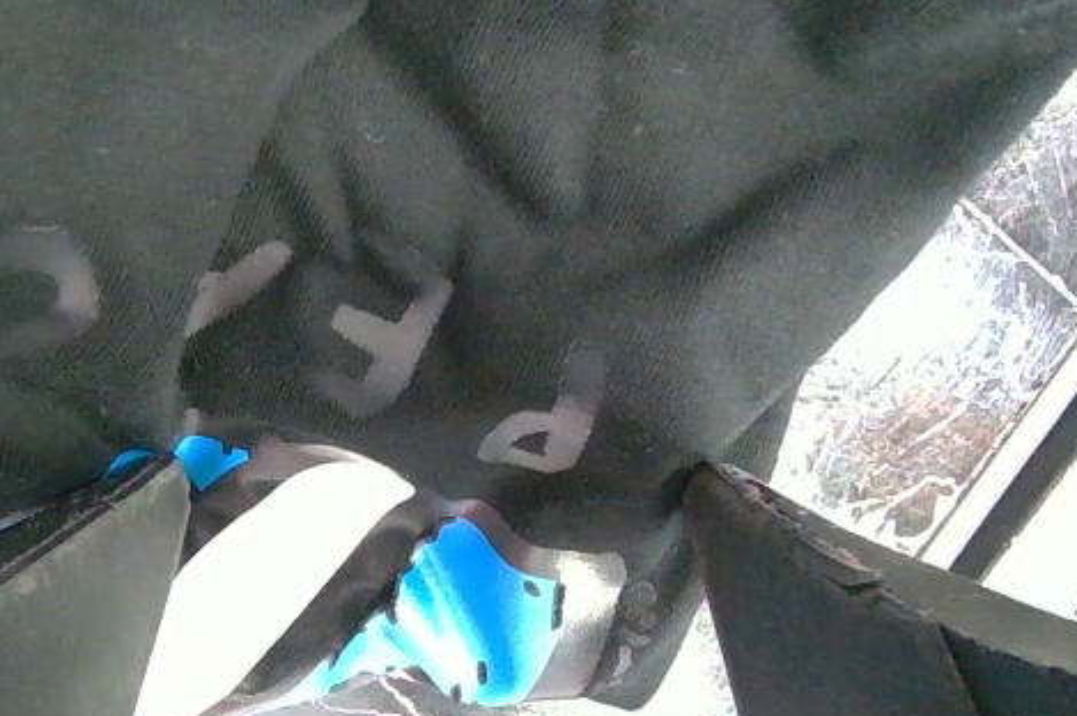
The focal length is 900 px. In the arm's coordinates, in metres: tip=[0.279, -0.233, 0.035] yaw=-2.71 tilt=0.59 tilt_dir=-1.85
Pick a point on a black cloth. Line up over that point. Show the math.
Black cloth: at (621, 88)
Where the gripper would land: (411, 460)
Gap right in the image ≈ 0.028 m
Gap up in the image ≈ 0.063 m
Image right, in the arm's axes = (cos(yaw), sin(yaw)) = (cos(-2.71), sin(-2.71)) = (-0.908, -0.418)
Image up, in the arm's axes = (-sin(yaw), cos(yaw)) = (0.418, -0.908)
Move = gap right * image right + gap up * image up = 0.028 * (-0.908, -0.418) + 0.063 * (0.418, -0.908) = (0.001, -0.069) m
Target = tip + move = (0.279, -0.233) + (0.001, -0.069) = (0.280, -0.302) m
Length of the move = sqrt(0.001^2 + (-0.069)^2) = 0.069 m
Lined up to begin with (within 0.02 m)? 0.069 >= 0.02, so no
